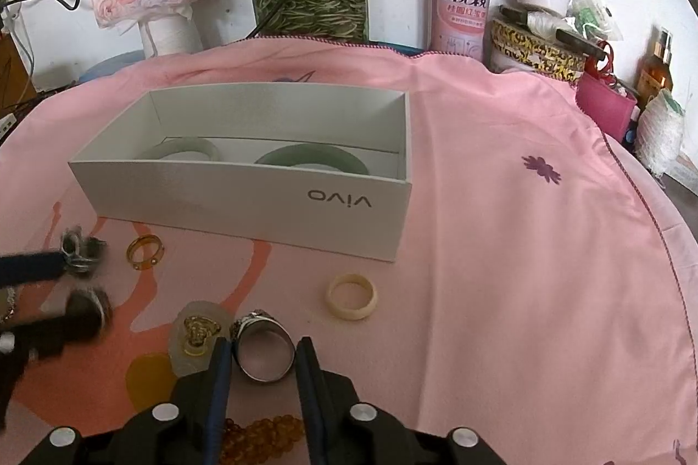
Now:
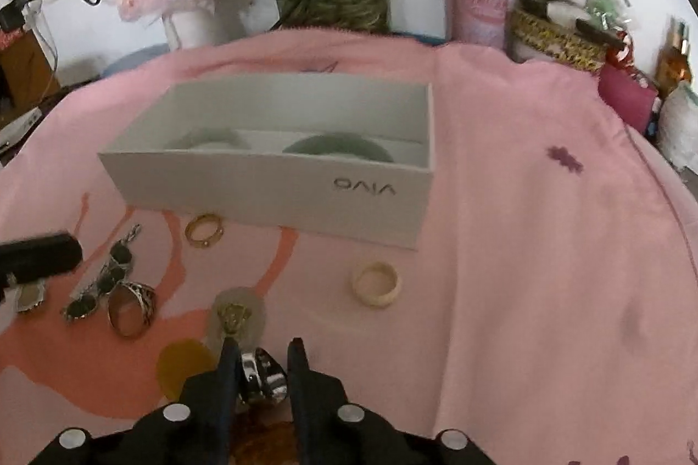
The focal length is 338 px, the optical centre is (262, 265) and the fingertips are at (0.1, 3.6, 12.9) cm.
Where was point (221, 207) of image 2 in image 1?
[192, 218]
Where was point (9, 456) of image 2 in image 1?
out of view
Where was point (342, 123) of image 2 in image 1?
[318, 132]
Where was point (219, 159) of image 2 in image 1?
[192, 169]
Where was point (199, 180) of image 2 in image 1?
[171, 191]
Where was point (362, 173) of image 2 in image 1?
[337, 184]
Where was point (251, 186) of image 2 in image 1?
[223, 199]
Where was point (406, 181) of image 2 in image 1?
[382, 193]
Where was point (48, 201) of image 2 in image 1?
[19, 210]
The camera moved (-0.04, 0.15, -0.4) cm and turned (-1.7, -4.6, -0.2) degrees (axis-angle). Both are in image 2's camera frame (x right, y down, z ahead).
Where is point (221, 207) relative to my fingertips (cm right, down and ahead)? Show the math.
Same point in image 1: (192, 218)
Lens distortion: small
Without the rotation = (192, 218) rotated by (1.7, 4.6, 0.2) degrees = (220, 208)
Disparity in x = 220 − 221 = -1 px, too small to triangulate
Depth by eye ≈ 18.0 cm
Right of the camera = (x − centre x) × depth ÷ focal length = (221 − 262) × 18.0 ÷ 338 = -2.2 cm
Down from the camera = (y − centre y) × depth ÷ focal length = (207 − 265) × 18.0 ÷ 338 = -3.1 cm
From the fingertips = (right, down, depth) − fingertips = (-2.2, -3.1, 18.0) − (0.1, 3.6, 12.9) = (-2.3, -6.7, 5.1) cm
Between the fingers? no
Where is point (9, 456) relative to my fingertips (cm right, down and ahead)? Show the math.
Same point in image 1: out of view, so can't triangulate
Depth by eye ≈ 12.0 cm
Right of the camera ≈ -13.5 cm
Down from the camera ≈ 10.2 cm
From the fingertips = (right, down, depth) − fingertips = (-13.5, 10.2, 12.0) − (0.1, 3.6, 12.9) = (-13.6, 6.6, -0.9) cm
Between the fingers? no
